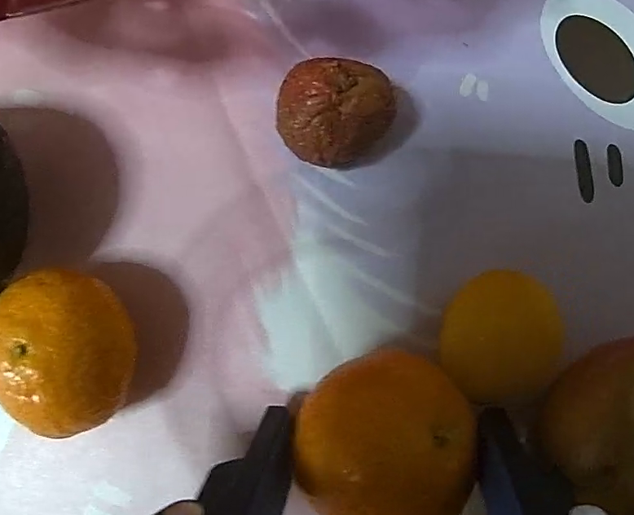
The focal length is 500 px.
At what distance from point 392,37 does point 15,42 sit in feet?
0.43

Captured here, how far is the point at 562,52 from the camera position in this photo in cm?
15.7

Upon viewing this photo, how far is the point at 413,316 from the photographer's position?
0.446 feet

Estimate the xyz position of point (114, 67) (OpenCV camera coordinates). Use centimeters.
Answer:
(-6.5, -6.1, 14.3)

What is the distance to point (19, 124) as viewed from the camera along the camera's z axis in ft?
0.45

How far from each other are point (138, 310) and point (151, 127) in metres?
0.05

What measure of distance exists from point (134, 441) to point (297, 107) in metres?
0.10

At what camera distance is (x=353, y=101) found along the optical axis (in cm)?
11.9

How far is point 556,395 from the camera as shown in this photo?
10.8cm

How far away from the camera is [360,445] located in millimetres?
96

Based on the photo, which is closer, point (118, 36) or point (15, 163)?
point (15, 163)

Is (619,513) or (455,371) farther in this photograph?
(455,371)

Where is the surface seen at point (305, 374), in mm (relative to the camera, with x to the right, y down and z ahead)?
(-3, 31, 131)

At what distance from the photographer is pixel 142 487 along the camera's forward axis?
12.2cm

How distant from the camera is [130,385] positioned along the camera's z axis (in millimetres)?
127

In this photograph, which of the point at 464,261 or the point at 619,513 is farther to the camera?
the point at 464,261

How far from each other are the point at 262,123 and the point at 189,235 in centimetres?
3.8

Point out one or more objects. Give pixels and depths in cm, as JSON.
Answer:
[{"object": "brown wrinkled fruit", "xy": [335, 112], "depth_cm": 12.0}, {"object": "small yellow citrus", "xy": [502, 334], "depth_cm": 11.1}, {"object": "orange tangerine", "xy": [385, 446], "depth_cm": 9.6}]
